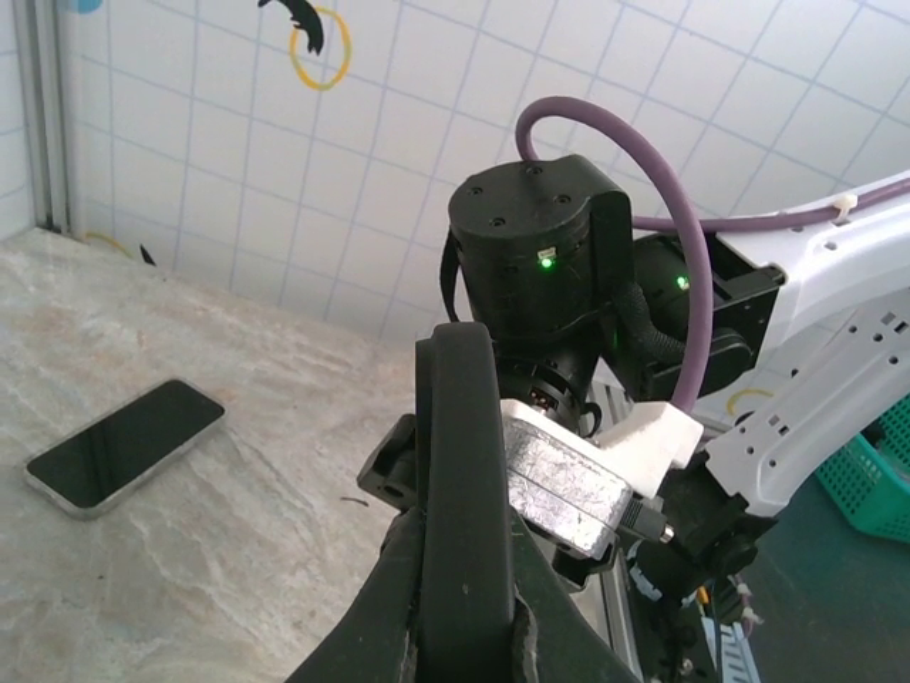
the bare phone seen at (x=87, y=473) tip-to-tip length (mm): 147
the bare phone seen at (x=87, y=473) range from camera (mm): 429
